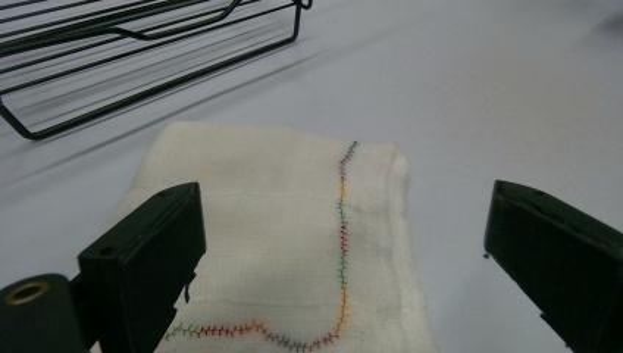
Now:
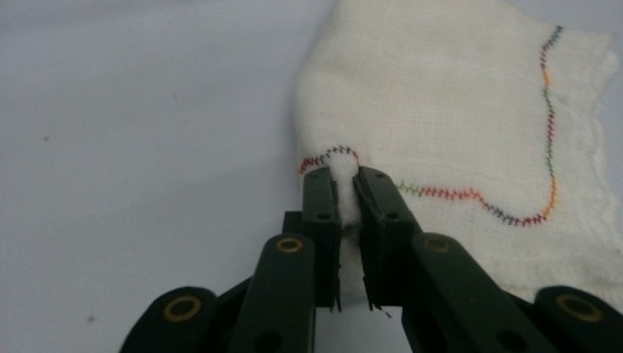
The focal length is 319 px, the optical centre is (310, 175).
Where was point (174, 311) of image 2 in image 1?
on the gripper
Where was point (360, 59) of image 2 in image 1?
hidden
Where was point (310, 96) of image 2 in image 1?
hidden
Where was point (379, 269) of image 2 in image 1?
on the gripper
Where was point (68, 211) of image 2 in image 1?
out of view
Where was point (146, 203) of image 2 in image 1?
out of view
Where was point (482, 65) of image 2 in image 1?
[279, 199]
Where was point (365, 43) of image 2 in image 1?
hidden
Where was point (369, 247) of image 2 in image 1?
on the gripper
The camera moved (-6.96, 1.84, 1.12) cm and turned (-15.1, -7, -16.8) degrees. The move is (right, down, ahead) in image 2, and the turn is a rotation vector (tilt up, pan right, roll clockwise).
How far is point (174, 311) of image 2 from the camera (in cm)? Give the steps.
Same point in image 1: it moves with the camera, so can't triangulate
Depth by eye ~ 5.8 cm
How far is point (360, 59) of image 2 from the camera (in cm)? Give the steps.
Same point in image 1: hidden, so can't triangulate
Depth by eye ~ 11.9 cm
